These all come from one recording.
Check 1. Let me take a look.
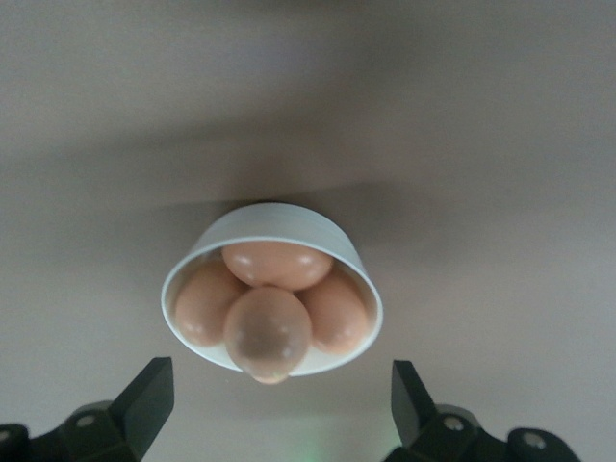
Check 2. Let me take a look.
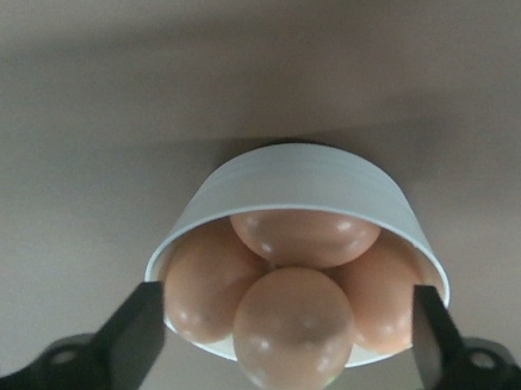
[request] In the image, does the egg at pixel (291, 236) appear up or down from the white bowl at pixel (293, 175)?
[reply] Down.
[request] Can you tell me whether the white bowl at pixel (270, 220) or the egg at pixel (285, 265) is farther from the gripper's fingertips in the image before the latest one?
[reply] The white bowl.
